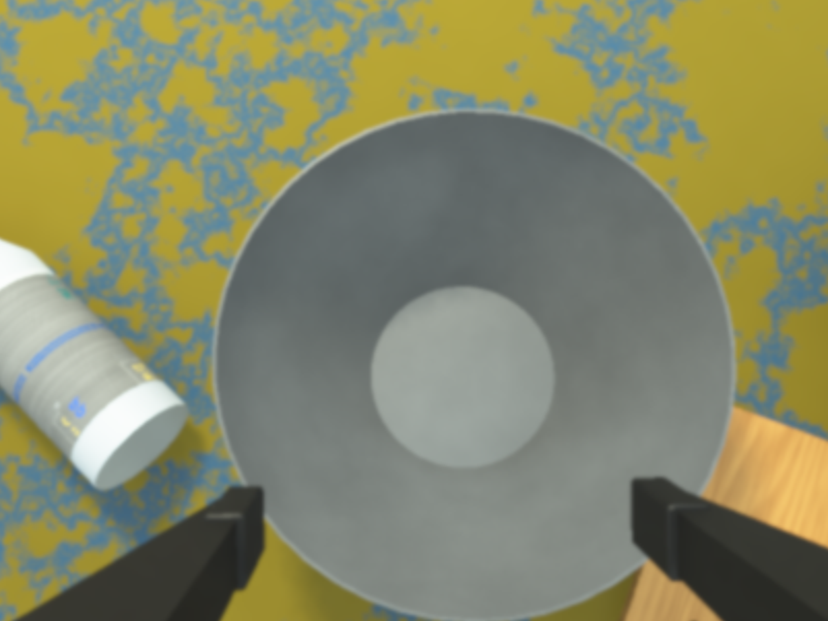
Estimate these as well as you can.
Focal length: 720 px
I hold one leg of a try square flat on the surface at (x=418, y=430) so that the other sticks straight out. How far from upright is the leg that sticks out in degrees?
0 degrees.
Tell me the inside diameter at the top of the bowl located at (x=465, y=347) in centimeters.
17.7 centimetres.
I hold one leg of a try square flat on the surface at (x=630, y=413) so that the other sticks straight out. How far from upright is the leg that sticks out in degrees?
56 degrees.
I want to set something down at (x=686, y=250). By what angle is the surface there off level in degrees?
70 degrees.
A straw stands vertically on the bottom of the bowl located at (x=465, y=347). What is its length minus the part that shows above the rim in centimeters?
7.6 centimetres.
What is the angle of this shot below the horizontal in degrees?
78 degrees.
